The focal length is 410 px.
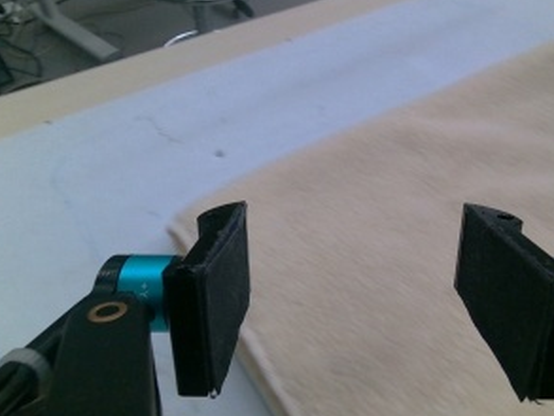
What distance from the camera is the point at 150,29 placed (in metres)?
1.638

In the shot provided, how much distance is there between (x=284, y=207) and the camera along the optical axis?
0.241 meters

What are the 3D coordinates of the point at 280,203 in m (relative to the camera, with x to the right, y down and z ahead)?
(0.003, -0.003, 0.244)

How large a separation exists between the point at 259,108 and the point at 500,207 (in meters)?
0.176

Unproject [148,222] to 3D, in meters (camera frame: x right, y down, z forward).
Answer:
(-0.071, 0.008, 0.238)

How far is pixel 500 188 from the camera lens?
24.7 cm

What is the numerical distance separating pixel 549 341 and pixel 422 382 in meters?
0.121

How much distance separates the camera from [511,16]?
1.301 feet

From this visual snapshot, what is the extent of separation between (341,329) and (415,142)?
0.482ft

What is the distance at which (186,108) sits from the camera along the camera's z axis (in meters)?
0.303

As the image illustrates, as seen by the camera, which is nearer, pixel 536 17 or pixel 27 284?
pixel 27 284

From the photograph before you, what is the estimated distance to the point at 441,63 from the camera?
34.1 cm

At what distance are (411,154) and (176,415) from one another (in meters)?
0.203

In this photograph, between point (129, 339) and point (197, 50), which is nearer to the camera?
point (129, 339)

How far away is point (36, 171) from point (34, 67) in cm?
146.1

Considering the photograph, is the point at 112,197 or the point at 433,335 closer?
the point at 433,335

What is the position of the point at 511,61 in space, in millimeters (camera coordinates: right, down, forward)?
(197, -124, 328)

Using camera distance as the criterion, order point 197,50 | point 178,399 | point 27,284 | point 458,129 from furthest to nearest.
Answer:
point 197,50, point 458,129, point 27,284, point 178,399

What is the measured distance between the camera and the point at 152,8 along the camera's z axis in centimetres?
174.2

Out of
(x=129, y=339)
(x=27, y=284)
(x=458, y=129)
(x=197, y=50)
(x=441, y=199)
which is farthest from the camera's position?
(x=197, y=50)

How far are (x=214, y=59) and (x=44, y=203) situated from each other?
17.9 centimetres

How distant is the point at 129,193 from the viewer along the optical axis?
0.252 meters

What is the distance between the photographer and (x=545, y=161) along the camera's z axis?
0.263 metres
